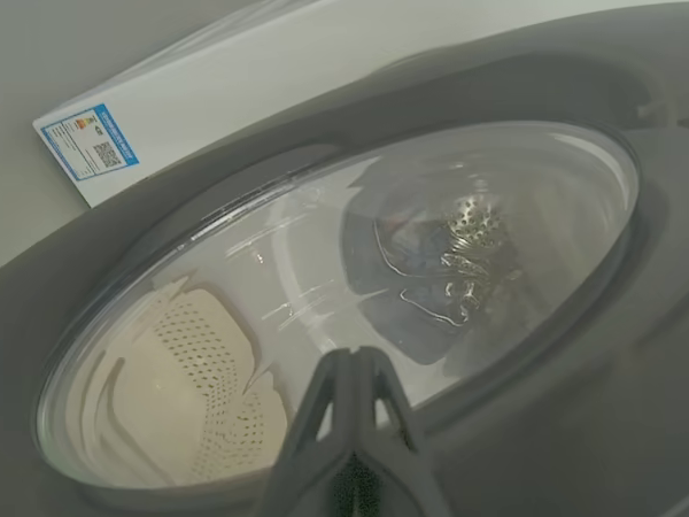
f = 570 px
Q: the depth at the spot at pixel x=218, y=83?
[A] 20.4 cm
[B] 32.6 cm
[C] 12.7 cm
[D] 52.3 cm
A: D
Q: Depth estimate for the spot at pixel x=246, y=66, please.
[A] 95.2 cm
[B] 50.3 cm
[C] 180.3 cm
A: B
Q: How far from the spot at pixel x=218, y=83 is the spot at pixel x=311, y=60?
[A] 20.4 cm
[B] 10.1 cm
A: B
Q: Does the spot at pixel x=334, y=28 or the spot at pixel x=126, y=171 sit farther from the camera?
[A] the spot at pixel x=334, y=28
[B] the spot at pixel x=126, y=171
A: B
